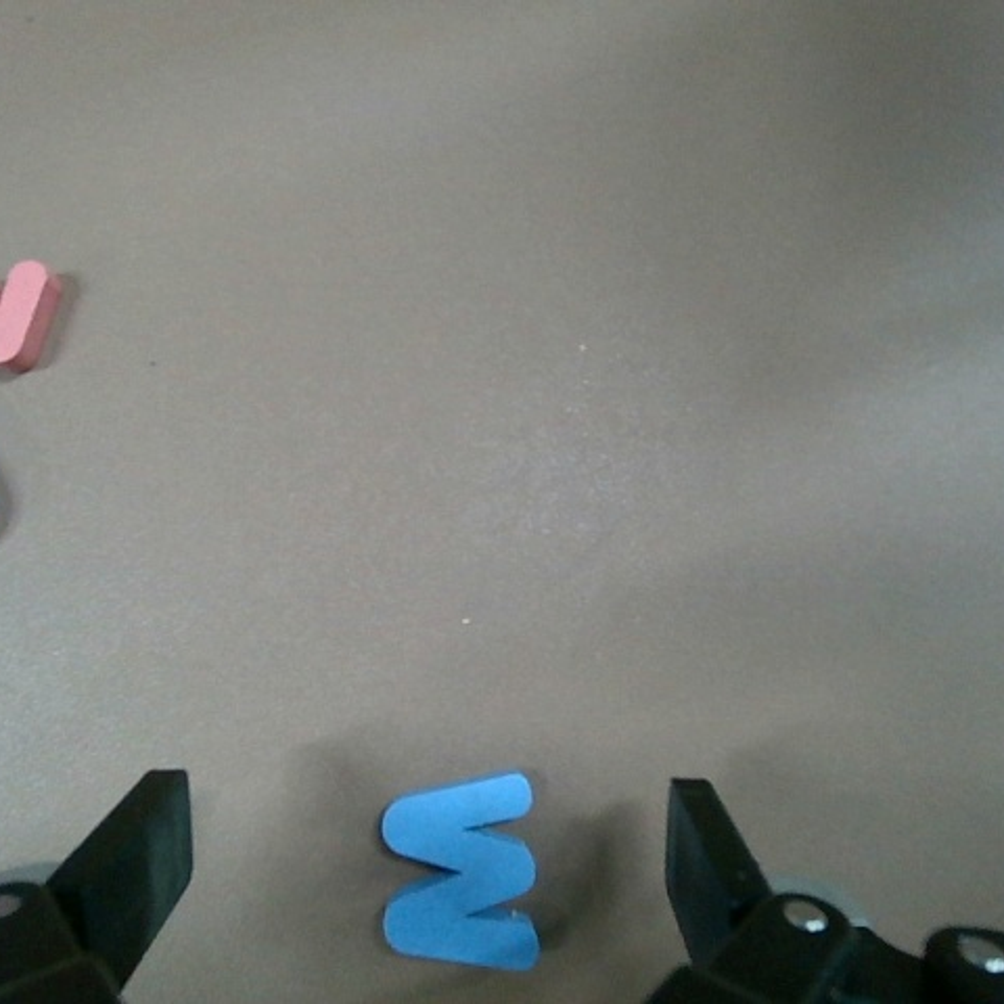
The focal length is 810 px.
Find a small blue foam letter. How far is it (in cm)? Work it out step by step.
Pixel: (463, 873)
Opposite edges: (456, 782), (461, 962)
Size in pixels = √((461 - 456)² + (962 - 782)²) = 180 px
Real size ≈ 3.6 cm
Distance from the camera = focal length · real size / size in pixels = 810 · 3.6 / 180 = 16.2 cm
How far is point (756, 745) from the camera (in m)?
0.18
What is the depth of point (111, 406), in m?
0.19
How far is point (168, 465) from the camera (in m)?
0.19
